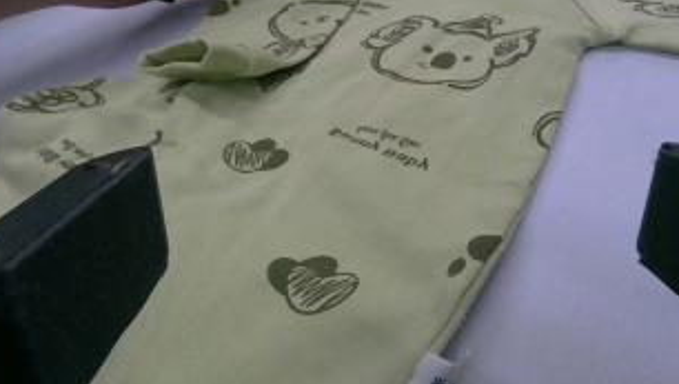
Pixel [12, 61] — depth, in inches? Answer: 14.6 in
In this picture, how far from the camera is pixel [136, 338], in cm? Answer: 17.5 cm
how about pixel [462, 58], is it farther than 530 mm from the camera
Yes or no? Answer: No
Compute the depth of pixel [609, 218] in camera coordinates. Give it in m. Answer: 0.165 m
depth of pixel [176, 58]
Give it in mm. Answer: 280 mm
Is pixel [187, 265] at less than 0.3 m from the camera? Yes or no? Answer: Yes
